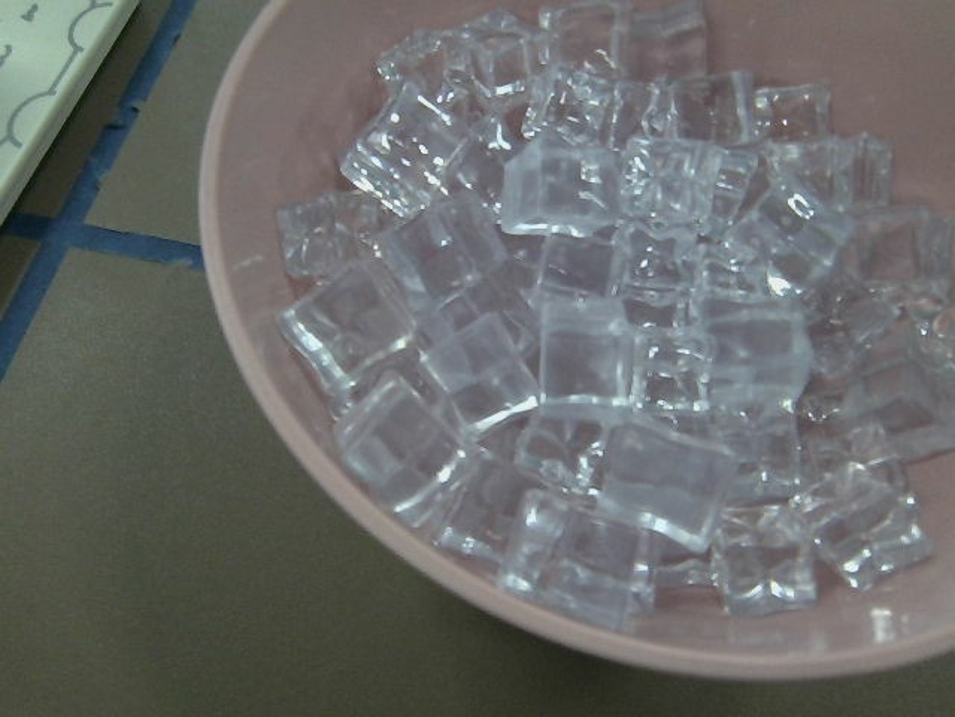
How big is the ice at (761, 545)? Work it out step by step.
Actual size ≈ 2.2 cm
Edge pixels: (759, 507), (767, 613)
Size in the image = √((767 - 759)² + (613 - 507)²) = 106 px
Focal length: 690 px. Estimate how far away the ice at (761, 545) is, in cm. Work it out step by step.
Distance = focal length × actual size / size in the image = 690 × 2.2 / 106 = 14.3 cm
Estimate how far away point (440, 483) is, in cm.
14.0
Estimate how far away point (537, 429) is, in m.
0.155
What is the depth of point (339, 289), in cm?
15.4
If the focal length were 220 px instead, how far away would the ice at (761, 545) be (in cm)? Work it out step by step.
Distance = focal length × actual size / size in the image = 220 × 2.2 / 106 = 4.6 cm
